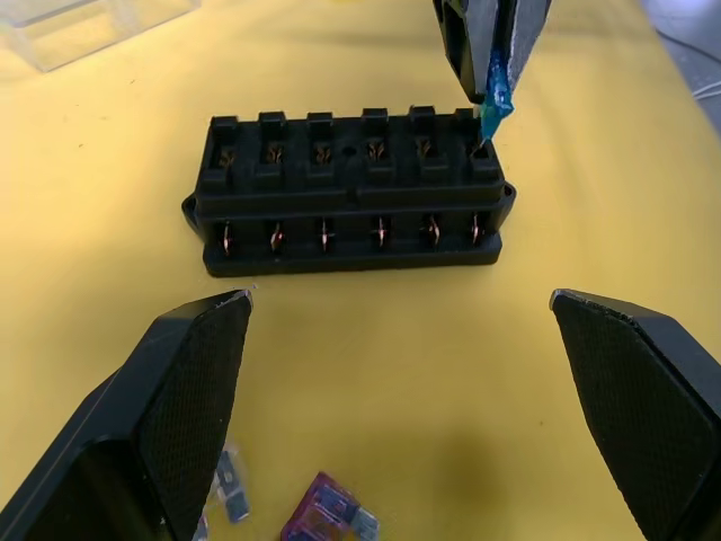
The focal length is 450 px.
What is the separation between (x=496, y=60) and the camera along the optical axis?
11.2 cm

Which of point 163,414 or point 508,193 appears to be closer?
point 163,414

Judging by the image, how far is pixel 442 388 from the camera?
121 mm

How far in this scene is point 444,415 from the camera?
0.384 feet

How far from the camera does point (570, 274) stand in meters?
0.142

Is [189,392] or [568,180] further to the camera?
[568,180]

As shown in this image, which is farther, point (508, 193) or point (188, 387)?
point (508, 193)

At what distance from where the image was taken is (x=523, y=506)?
3.96 inches

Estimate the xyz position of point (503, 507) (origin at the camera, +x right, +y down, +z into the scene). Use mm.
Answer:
(33, 56, 102)

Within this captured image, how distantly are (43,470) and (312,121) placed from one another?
0.114 meters

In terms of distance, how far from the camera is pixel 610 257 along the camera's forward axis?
14.5 cm

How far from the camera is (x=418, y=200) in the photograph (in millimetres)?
130

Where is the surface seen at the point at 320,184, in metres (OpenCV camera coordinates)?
(-0.012, -0.024, 0.128)

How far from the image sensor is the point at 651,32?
0.229 m

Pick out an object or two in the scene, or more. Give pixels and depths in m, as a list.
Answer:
- teal fuse (492, 106): 0.110 m
- fuse box (349, 193): 0.129 m

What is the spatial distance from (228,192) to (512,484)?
0.107 metres

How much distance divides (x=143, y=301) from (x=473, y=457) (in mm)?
107
